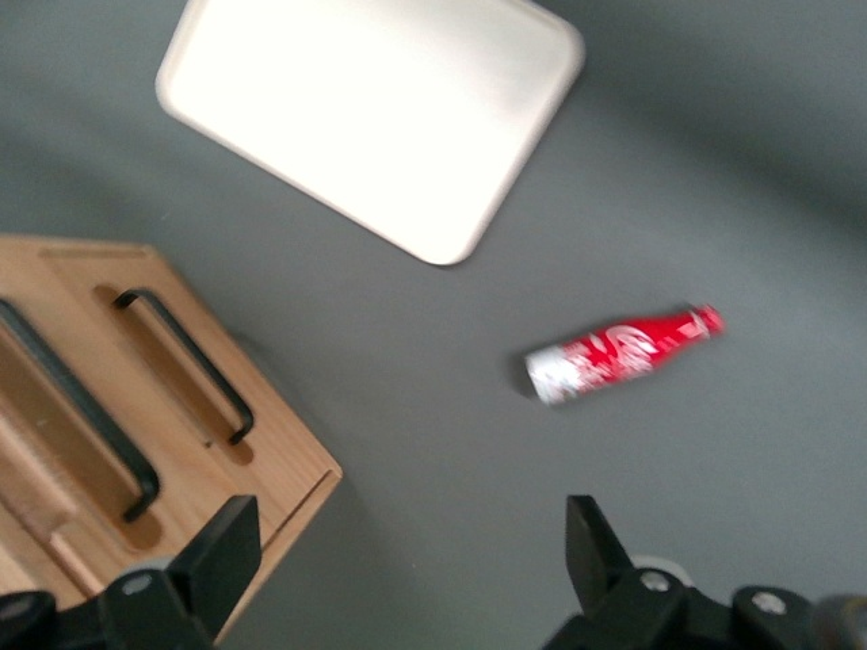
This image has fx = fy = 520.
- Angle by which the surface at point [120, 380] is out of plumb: 3 deg
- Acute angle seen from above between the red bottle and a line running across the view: 20 deg
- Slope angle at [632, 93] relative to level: 0 deg
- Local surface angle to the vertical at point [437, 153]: 90 deg
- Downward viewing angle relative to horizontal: 80 deg
